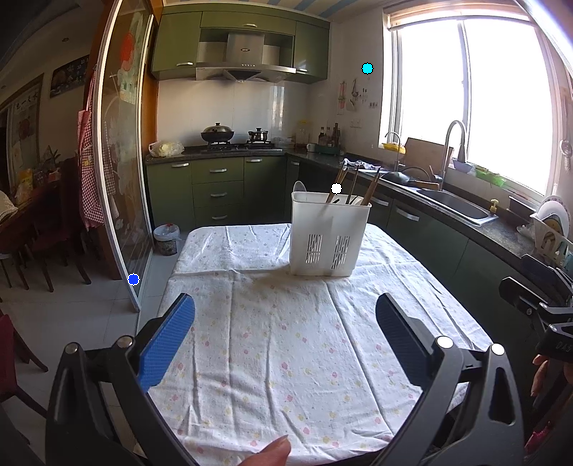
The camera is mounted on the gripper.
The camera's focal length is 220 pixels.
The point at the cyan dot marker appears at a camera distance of 142.8 cm.
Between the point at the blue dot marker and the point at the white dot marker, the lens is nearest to the point at the white dot marker.
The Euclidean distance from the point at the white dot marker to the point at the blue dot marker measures 132.6 cm.
